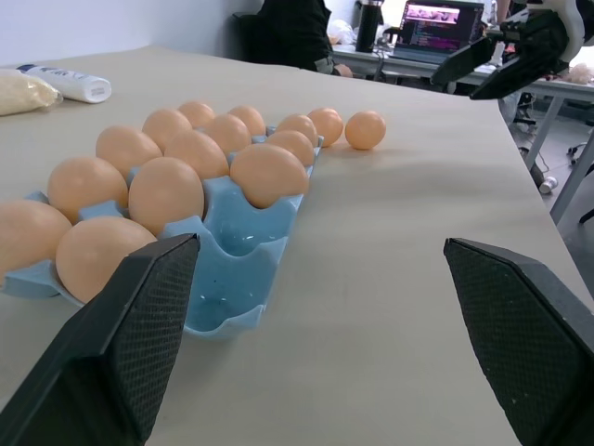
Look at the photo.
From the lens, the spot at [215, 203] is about 19.7 cm away.
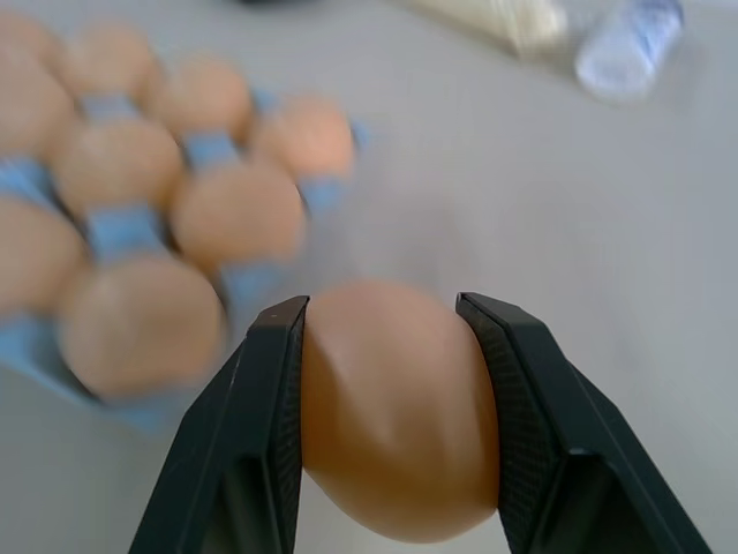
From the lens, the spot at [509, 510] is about 6.9 cm away.
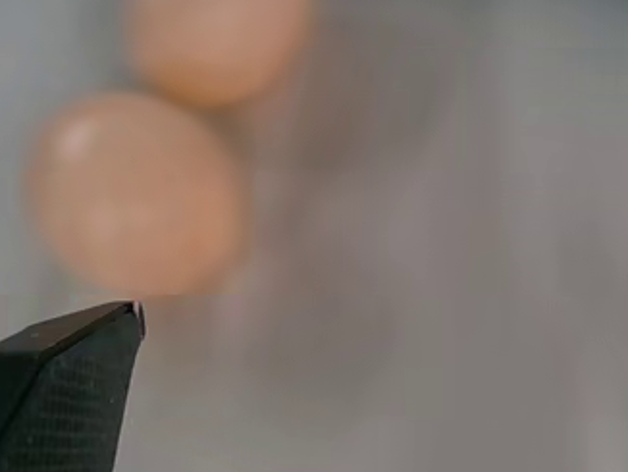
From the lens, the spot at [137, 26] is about 18.9 cm away.
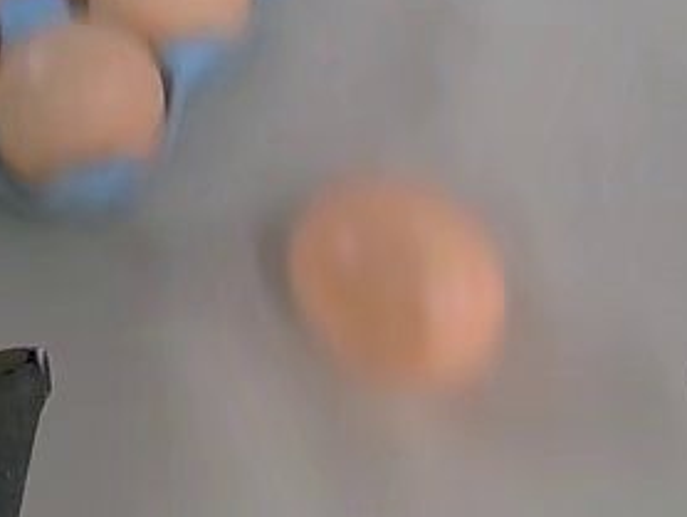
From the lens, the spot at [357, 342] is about 20.4 cm away.
